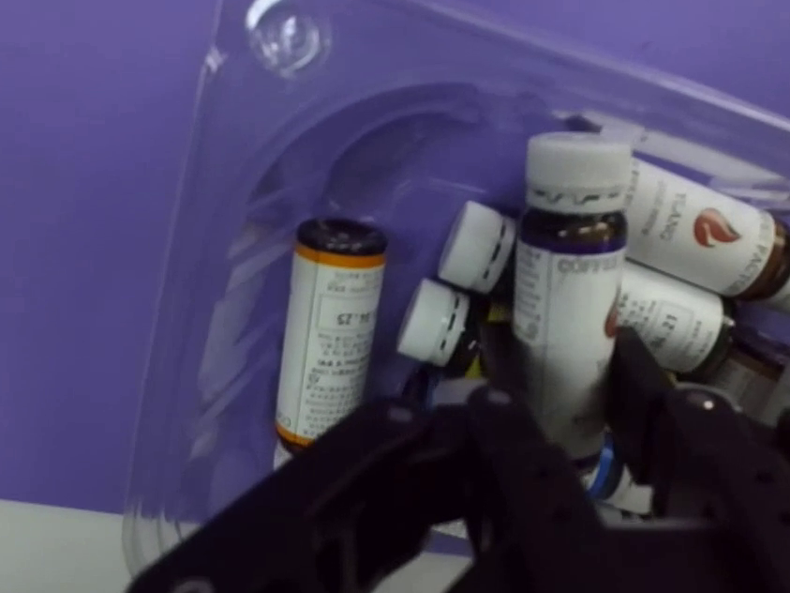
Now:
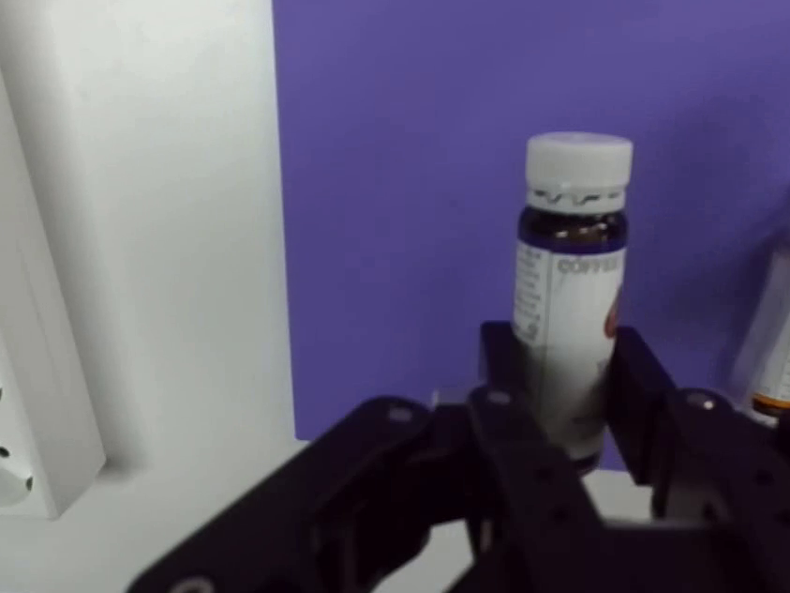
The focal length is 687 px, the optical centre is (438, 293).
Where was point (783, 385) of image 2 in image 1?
[304, 417]
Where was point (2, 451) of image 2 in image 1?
out of view
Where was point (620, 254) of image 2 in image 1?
moved
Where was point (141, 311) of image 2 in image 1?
out of view
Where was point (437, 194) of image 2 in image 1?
out of view
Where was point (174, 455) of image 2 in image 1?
out of view
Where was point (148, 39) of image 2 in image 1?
out of view
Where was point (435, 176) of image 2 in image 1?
out of view
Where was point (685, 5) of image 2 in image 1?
out of view
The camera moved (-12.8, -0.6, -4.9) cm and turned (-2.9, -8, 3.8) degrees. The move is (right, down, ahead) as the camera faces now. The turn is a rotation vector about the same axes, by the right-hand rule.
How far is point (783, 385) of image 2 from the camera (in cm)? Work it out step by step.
Match in image 1: (304, 417)
Lens distortion: small
Without the rotation = (304, 417) rotated by (2.9, 8, -3.8) degrees = (409, 385)
Parallax in x = 409 - 783 = -374 px
Pixels from centre = 409 - 438 = -29 px
Depth = (focal length * move right - pixels from centre * move ahead) / parallax = (687 * (-12.8) - (-29) * (-4.9)) / (-374) = (-8793.6 - 142.1) / (-374) = -8935.7 / (-374) = 23.9 cm
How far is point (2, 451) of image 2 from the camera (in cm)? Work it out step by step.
Match in image 1: out of view, so can't triangulate
Estimated depth ≈ 29.2 cm
